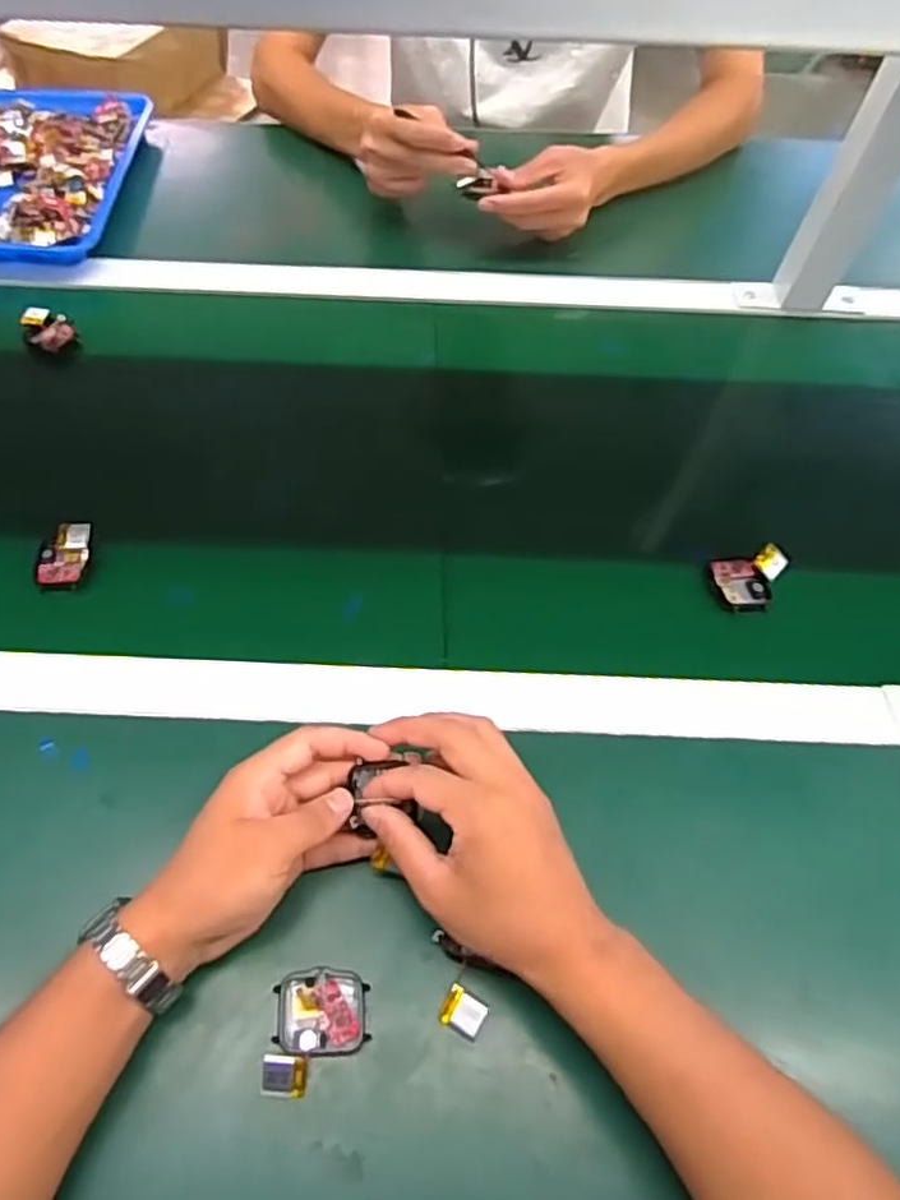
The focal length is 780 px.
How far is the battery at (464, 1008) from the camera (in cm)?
40.5
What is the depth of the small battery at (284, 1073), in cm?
38.8
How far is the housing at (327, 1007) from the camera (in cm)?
40.6
